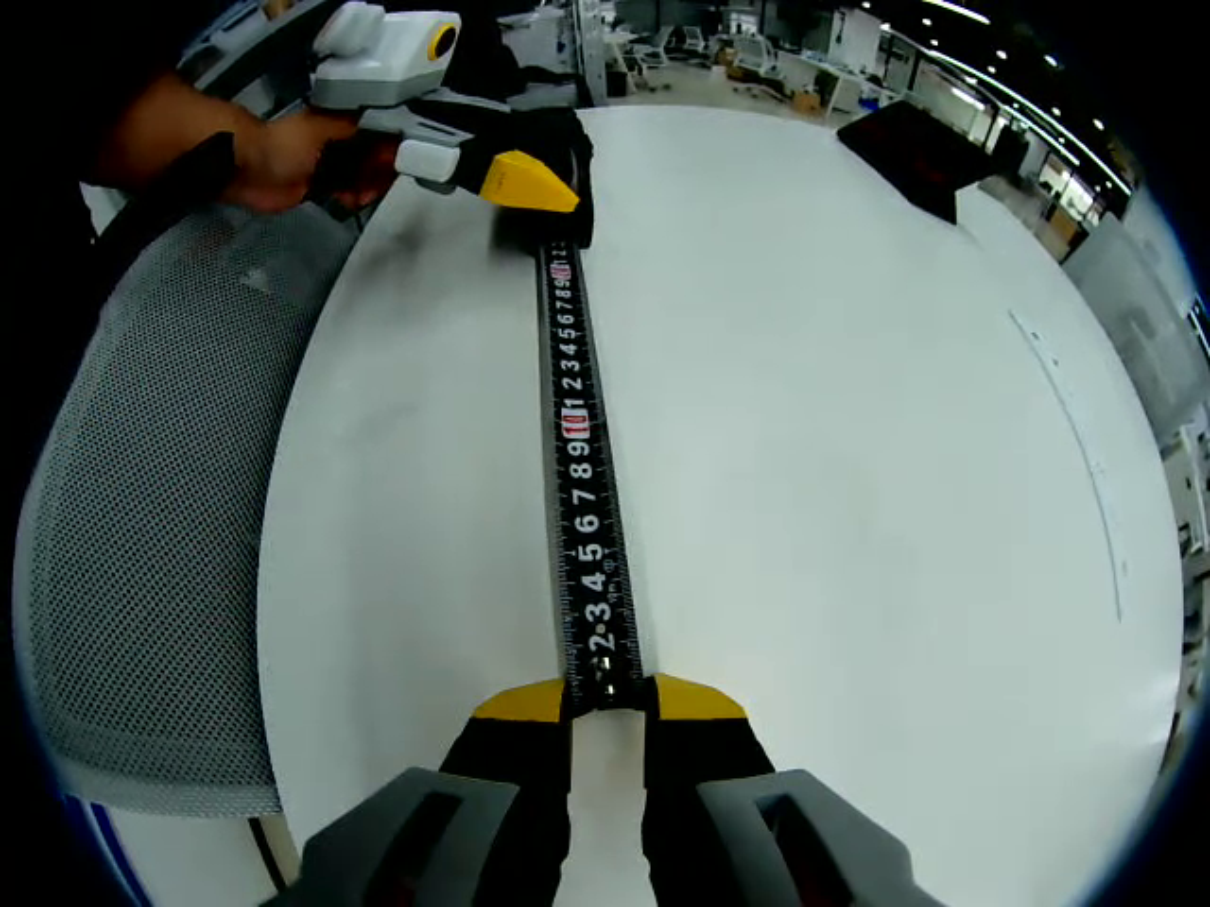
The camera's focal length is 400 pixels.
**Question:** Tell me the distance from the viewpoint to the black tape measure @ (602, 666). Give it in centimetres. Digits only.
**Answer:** 10.6

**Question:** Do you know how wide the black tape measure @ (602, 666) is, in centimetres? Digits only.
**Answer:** 2.0

